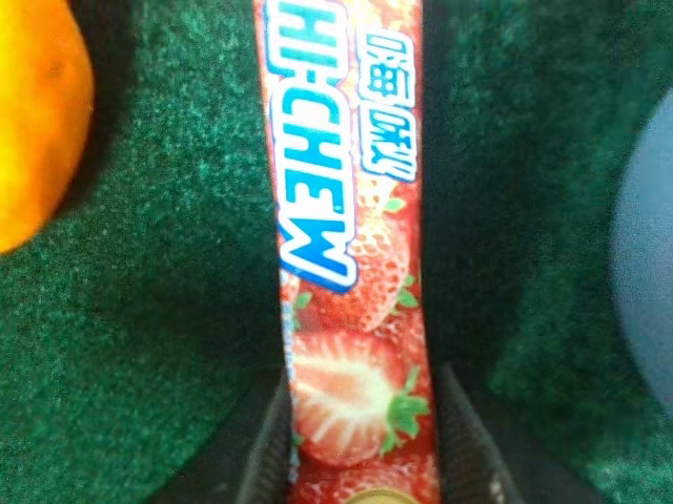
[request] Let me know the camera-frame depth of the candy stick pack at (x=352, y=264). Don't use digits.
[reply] Eleven centimetres.
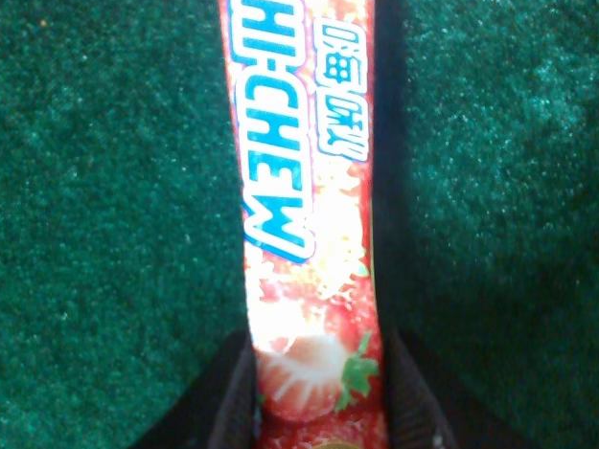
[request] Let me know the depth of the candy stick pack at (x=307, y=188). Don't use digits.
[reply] Eleven centimetres.
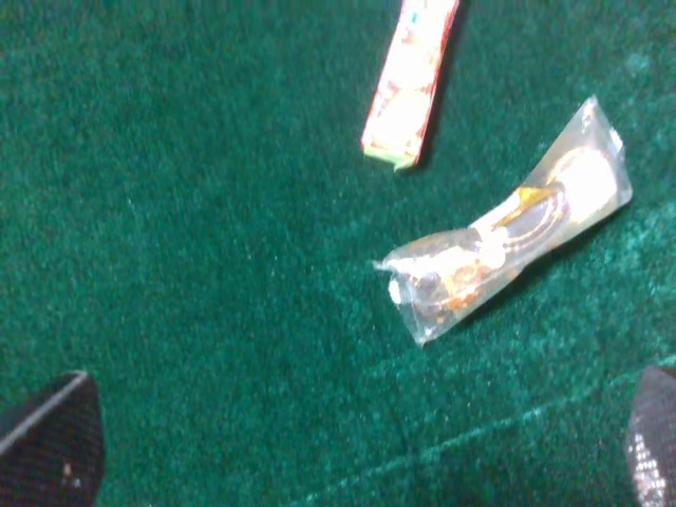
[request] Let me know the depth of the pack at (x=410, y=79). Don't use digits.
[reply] Thirty-two centimetres.
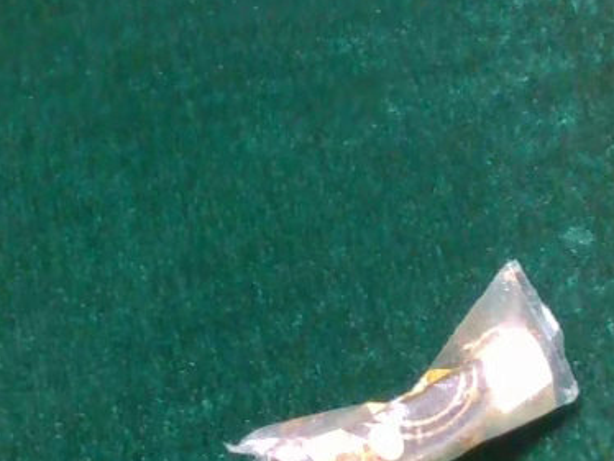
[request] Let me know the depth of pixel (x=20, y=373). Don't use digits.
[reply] Thirty-eight centimetres.
